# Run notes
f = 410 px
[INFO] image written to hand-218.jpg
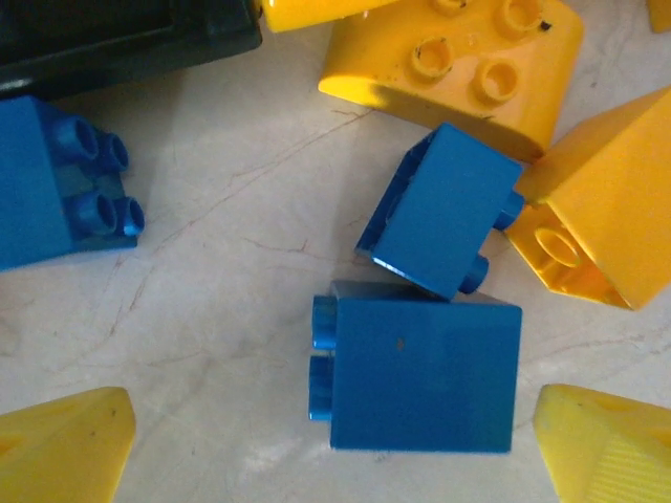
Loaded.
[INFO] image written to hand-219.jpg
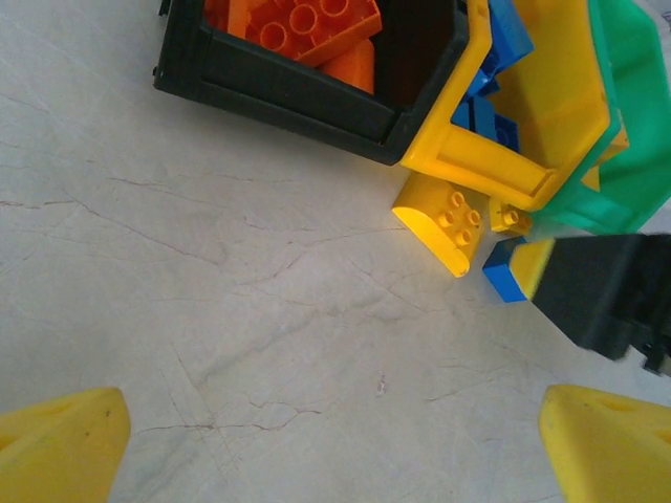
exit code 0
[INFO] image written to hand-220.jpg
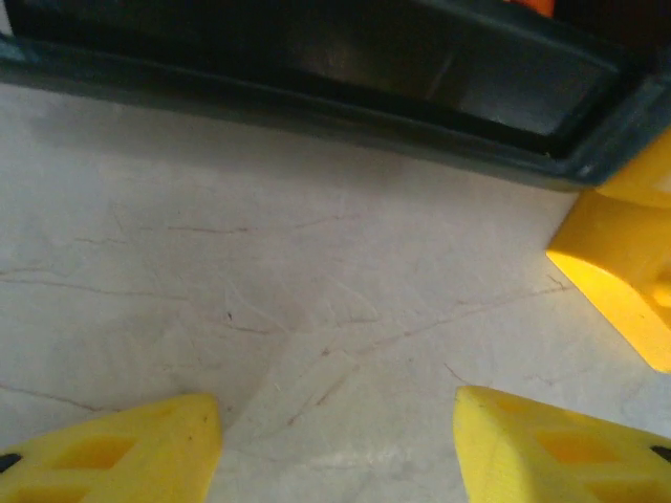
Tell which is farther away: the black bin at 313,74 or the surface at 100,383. I think the surface at 100,383.
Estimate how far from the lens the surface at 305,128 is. About 2.5 inches from the camera.
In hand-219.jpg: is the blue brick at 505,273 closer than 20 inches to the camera Yes
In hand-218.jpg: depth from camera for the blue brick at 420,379 Somewhere near 3.3 inches.
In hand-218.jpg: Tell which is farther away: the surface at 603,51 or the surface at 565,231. The surface at 603,51 sits farther back.
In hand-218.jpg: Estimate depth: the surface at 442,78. Close to 3.7 inches.
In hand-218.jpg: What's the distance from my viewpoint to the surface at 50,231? The surface at 50,231 sits about 3.1 inches away.
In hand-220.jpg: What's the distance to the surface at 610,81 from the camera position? Around 2.6 inches.
